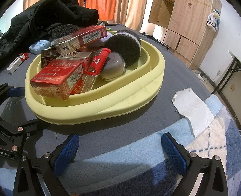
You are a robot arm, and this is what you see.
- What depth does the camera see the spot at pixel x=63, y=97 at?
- 9.6 cm
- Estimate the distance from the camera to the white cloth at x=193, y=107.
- 15.2 cm
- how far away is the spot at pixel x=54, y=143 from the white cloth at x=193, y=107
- 23.6 cm
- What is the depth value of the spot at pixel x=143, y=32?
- 164.7 cm
